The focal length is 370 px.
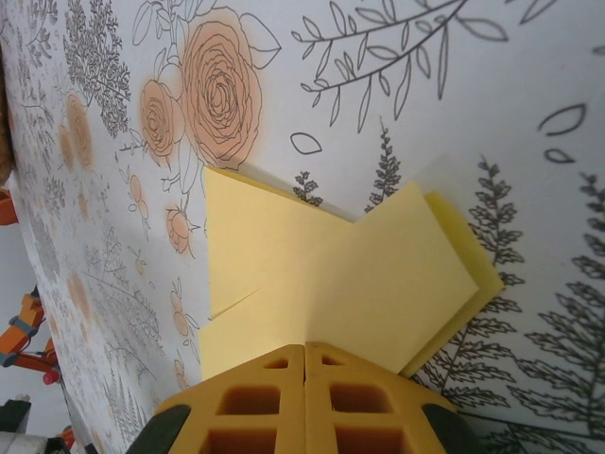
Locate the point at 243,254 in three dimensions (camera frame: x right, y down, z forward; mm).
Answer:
(-17, 8, 105)

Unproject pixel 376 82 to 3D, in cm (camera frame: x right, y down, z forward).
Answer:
(1.3, -2.5, 6.4)

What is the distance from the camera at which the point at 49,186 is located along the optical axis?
312 mm

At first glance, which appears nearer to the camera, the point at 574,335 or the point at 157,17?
the point at 574,335

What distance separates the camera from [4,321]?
627 mm

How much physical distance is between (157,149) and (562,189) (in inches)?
4.95

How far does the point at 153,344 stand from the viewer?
194mm

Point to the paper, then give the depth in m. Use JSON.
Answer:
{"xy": [284, 274], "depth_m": 0.093}

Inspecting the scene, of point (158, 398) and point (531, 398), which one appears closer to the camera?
point (531, 398)

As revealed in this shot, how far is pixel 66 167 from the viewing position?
0.818 feet

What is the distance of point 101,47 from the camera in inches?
6.03

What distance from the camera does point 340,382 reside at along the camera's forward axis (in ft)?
0.23

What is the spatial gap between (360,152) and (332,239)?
0.78 inches

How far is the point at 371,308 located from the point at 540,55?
51 millimetres

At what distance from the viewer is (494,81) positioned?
50 mm

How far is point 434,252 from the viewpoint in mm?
63

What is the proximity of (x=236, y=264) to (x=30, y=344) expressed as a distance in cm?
74.0

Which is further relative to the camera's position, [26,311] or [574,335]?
[26,311]
